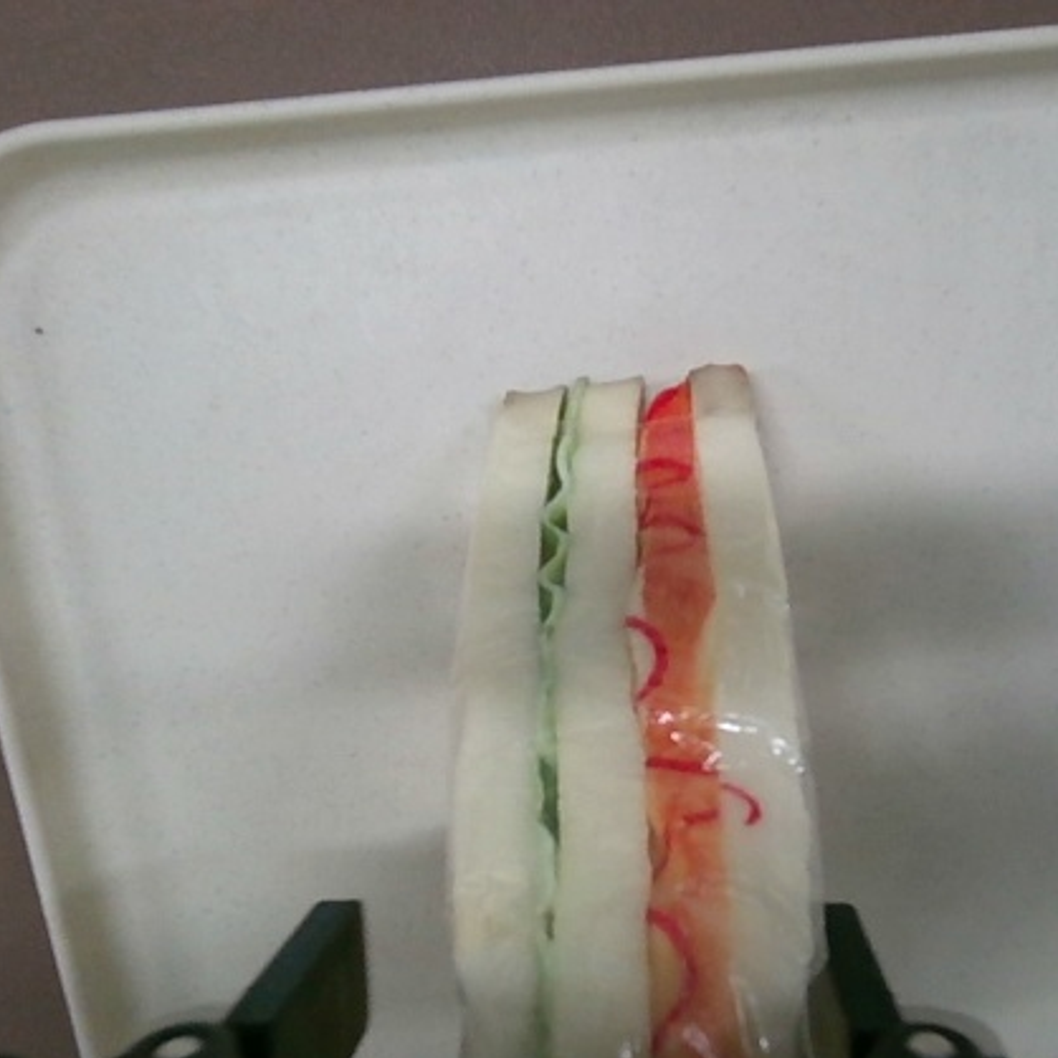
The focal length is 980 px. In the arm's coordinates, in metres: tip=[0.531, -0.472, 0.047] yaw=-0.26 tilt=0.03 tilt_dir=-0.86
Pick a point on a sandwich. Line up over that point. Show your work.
Sandwich: pixel (636, 811)
Where the gripper would land: (592, 934)
Error right in the image ≈ 0.008 m
Error up in the image ≈ 0.033 m
Image right, in the arm's axes = (cos(yaw), sin(yaw)) = (cos(-0.26), sin(-0.26)) = (0.966, -0.257)
Image up, in the arm's axes = (-sin(yaw), cos(yaw)) = (0.257, 0.966)
Move = error right × image right + error up × image up = 0.008 × (0.966, -0.257) + 0.033 × (0.257, 0.966) = (0.016, 0.030) m
New position = tip + move = (0.531, -0.472) + (0.016, 0.030) = (0.547, -0.442) m
Distance to move = √(0.016² + 0.030²) = 0.034 m
Lined up before the move (within 0.02 m)? 0.034 ≥ 0.02, so no
